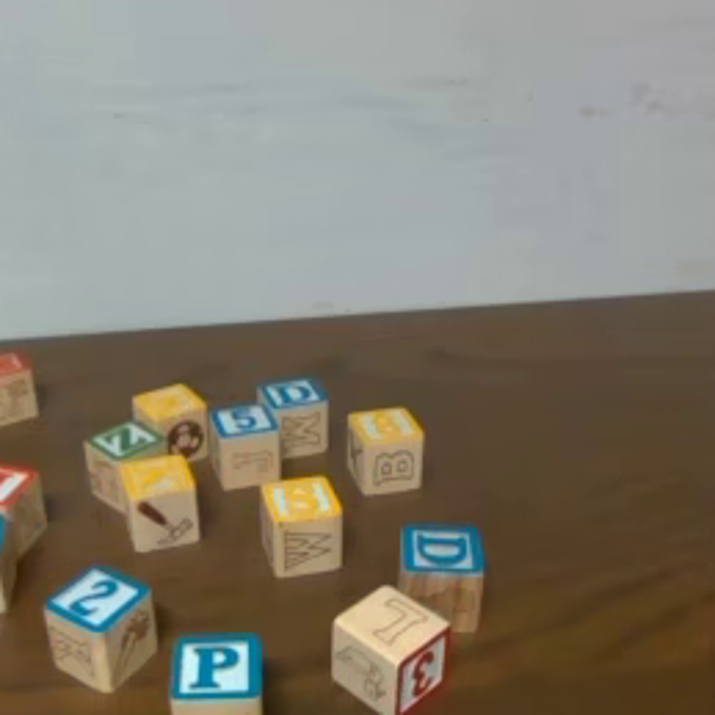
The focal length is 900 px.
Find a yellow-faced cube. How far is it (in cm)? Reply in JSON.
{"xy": [302, 503], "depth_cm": 38.1}
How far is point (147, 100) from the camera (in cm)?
55.0
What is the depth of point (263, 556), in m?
0.400
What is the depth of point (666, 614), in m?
0.358
